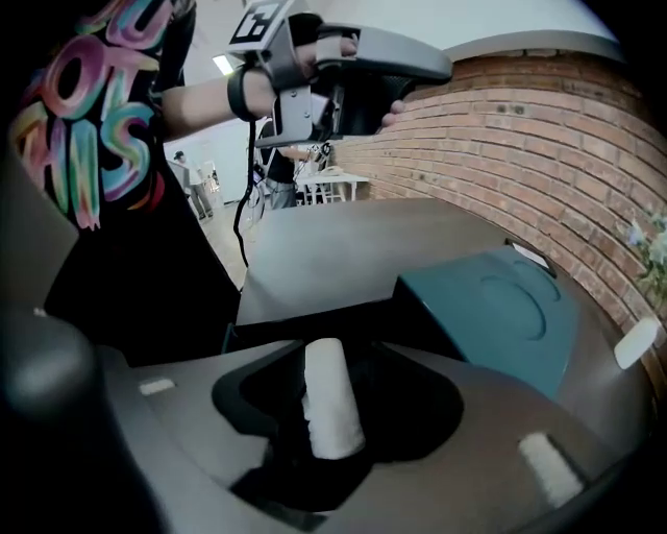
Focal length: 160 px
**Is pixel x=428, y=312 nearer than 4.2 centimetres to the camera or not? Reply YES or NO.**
NO

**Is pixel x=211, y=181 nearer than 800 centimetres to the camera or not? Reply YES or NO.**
YES

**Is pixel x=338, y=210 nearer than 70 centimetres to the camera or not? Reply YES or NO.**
YES

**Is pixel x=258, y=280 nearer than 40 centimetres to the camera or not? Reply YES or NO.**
YES

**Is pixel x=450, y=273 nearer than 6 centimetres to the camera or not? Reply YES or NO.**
NO

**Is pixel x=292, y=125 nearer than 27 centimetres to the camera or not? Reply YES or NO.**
YES

